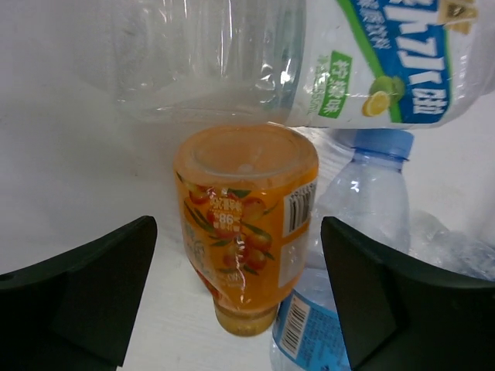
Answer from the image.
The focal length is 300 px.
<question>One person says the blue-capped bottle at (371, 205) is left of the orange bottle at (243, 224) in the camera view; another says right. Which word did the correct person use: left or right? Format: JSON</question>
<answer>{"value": "right"}</answer>
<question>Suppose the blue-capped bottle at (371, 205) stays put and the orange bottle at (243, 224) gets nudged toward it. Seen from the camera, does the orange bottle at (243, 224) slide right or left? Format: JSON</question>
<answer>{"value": "right"}</answer>
